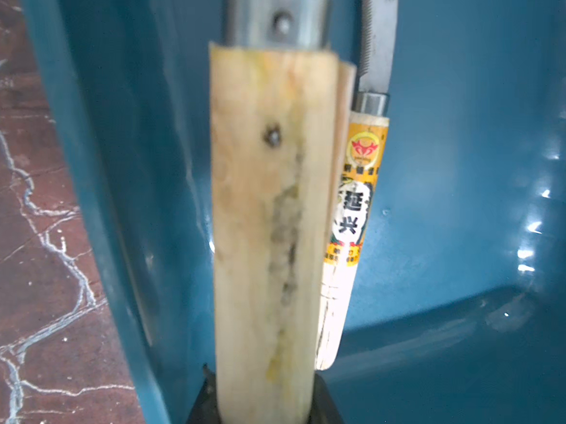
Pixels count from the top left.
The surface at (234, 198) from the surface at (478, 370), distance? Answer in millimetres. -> 221mm
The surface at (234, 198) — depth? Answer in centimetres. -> 5.5cm
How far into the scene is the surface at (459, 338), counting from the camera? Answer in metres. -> 0.222m
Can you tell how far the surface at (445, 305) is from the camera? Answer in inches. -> 8.7in
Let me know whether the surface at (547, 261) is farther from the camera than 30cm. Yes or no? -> no
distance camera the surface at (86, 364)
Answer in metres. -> 0.171m
